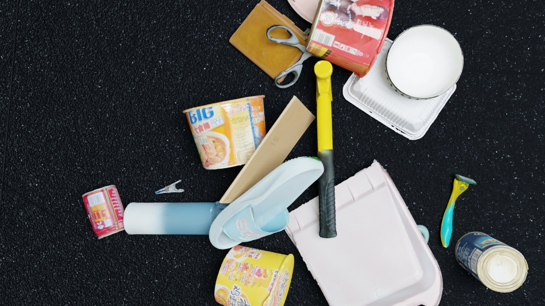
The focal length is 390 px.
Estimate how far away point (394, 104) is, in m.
0.674
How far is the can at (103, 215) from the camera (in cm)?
78.6
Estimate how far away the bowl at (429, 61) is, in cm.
63.8
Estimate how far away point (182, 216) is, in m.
0.729
